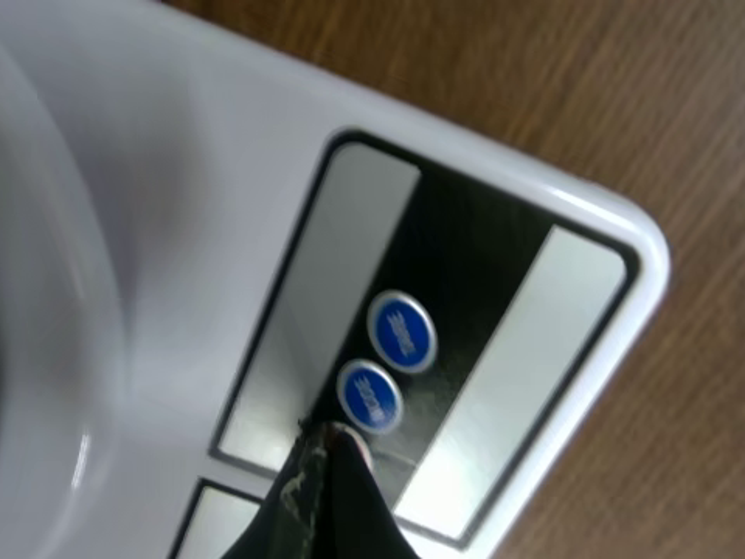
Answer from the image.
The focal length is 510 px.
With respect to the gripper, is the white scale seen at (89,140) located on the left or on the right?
Left
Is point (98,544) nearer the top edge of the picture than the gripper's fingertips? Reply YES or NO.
NO
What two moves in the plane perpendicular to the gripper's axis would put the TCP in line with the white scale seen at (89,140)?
Left 0.040 m, then up 0.056 m
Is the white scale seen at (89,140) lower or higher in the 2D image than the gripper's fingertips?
Higher
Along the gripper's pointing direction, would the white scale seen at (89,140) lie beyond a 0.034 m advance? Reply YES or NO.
NO
